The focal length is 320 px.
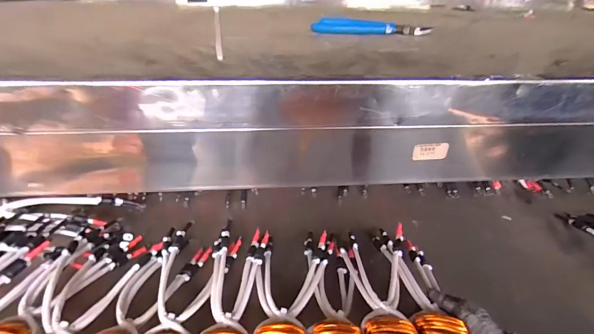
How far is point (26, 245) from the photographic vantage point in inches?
20.82

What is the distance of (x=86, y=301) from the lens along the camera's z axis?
499mm

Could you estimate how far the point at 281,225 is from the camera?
2.366 ft

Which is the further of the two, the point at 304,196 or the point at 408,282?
the point at 304,196

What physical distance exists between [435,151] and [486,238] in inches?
22.66

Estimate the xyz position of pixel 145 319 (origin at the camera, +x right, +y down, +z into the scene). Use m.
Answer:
(-0.205, 0.206, 0.436)

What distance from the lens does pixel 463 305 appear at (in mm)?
429

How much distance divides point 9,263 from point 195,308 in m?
0.319

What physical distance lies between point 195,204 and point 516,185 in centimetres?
81.1

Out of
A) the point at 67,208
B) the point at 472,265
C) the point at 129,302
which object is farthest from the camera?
the point at 67,208

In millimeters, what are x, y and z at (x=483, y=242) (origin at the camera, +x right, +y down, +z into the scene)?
(370, 149, 638)

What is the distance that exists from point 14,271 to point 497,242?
85.4 cm

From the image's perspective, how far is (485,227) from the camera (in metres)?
0.693

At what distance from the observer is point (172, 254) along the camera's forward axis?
0.524m

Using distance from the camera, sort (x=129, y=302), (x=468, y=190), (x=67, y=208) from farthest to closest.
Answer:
1. (x=468, y=190)
2. (x=67, y=208)
3. (x=129, y=302)

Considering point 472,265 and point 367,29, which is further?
point 472,265

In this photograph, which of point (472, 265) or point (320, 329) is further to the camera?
point (472, 265)

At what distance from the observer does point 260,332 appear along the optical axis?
0.404 m

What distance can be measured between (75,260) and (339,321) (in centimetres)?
44.6

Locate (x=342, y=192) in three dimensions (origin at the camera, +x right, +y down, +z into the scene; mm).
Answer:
(107, 60, 759)

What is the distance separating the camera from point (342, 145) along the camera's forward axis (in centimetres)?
47.9

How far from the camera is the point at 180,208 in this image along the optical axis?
0.730 meters

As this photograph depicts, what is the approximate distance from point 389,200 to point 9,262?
2.369ft
